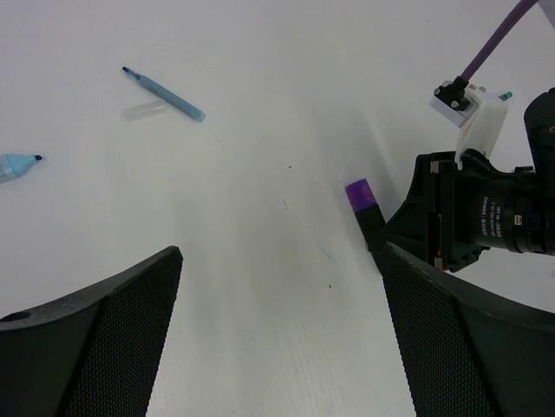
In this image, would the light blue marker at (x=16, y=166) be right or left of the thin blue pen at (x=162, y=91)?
left

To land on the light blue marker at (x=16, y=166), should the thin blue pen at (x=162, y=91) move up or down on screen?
down

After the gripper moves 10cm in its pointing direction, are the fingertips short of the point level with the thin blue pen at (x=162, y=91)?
yes

